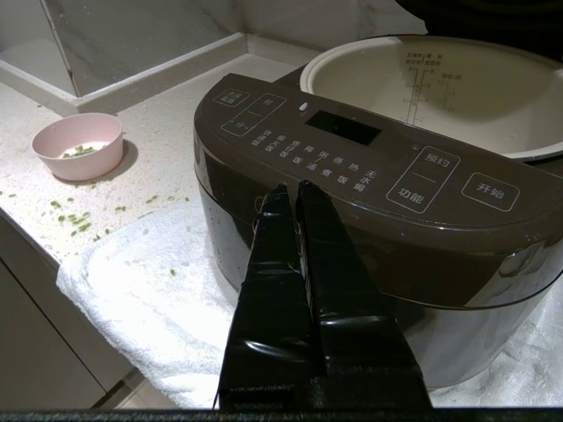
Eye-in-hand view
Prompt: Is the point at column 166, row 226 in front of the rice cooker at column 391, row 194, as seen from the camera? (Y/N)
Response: N

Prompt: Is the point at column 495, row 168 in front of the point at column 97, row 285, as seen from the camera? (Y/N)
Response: Y

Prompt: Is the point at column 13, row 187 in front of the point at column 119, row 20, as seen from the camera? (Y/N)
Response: Y

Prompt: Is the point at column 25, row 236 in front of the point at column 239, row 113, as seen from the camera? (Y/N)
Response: N

